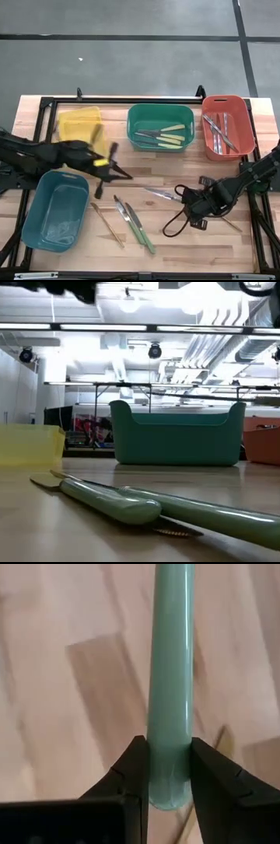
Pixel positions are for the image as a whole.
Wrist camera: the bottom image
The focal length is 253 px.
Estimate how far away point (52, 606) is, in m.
0.17
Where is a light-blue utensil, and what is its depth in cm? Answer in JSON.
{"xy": [171, 673], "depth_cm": 8.9}
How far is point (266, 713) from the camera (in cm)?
17.8
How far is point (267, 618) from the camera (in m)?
0.17
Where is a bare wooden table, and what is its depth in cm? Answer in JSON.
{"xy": [13, 680], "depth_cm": 17.2}
